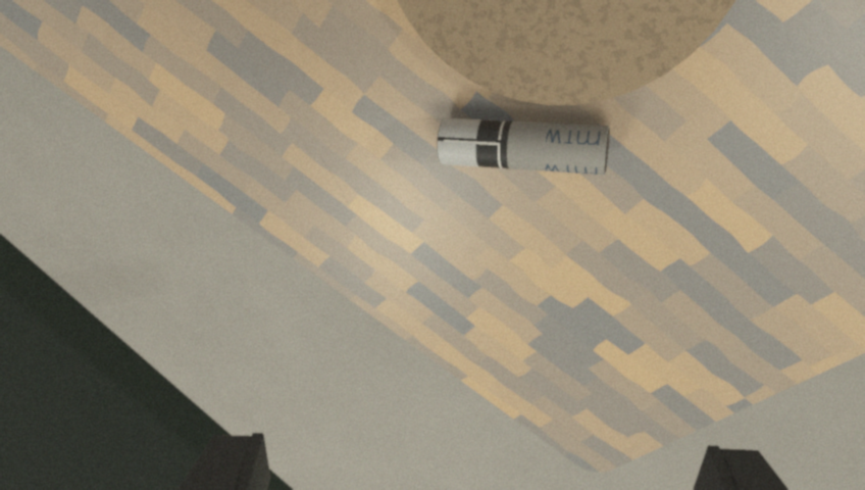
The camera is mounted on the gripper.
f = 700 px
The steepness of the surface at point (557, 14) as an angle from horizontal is 0°.
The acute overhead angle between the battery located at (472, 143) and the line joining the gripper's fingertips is 7°.
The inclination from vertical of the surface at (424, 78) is 90°.
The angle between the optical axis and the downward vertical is 41°.
